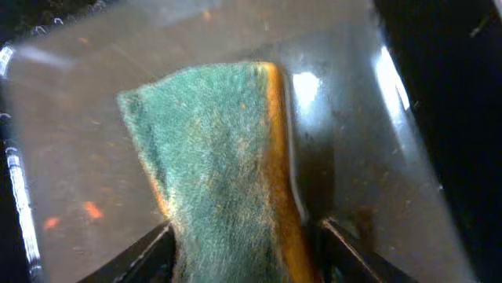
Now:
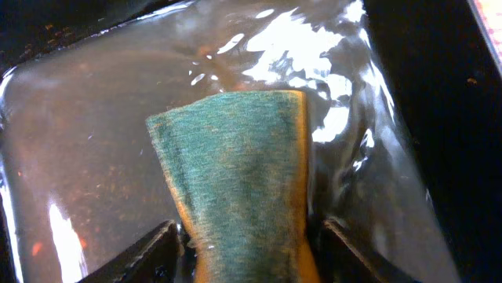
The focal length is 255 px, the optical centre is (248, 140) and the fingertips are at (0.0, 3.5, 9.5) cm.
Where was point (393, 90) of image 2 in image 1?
[394, 53]
